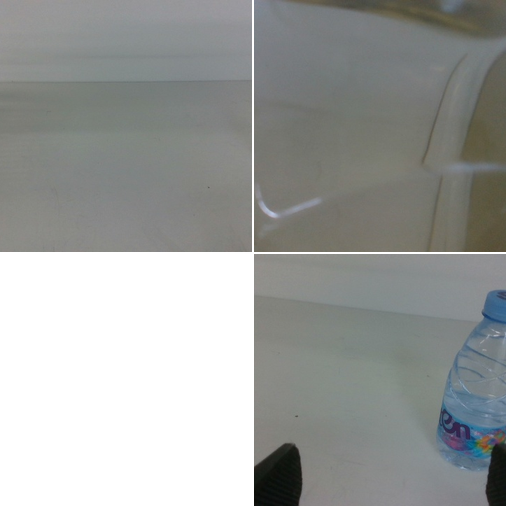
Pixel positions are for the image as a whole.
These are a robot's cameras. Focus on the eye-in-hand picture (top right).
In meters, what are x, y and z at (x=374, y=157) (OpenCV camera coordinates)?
(-0.005, 0.025, 0.254)

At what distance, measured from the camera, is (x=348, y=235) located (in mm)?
158

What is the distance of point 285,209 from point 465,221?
0.13 m

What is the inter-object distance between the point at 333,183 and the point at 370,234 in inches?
2.95

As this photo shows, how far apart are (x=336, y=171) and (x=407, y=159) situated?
0.214 feet

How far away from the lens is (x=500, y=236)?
0.08 m

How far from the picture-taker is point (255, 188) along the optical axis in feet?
0.65

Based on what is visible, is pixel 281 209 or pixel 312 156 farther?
pixel 312 156

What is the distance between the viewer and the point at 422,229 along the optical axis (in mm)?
117

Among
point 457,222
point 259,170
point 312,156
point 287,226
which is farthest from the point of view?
point 312,156

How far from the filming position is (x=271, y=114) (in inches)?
10.33

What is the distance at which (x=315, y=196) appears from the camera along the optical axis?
0.21 meters

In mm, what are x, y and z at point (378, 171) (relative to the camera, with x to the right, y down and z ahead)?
(-1, 34, 241)

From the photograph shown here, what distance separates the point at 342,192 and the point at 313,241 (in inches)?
3.05

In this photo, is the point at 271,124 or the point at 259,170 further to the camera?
the point at 271,124

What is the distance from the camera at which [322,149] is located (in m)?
0.24

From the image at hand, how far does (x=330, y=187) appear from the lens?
21.4cm
